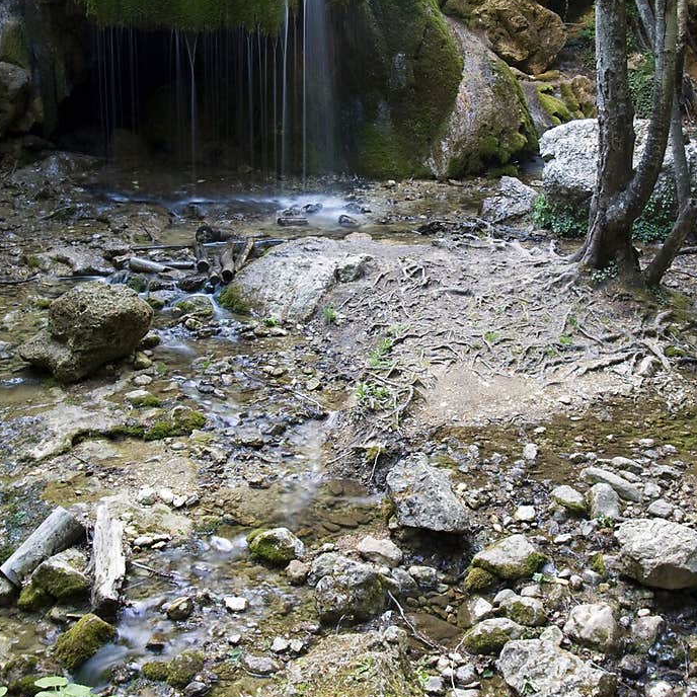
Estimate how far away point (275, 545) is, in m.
3.71
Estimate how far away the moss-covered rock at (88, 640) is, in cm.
307.8
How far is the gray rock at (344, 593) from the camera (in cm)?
330.7
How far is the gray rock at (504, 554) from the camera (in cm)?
357.4
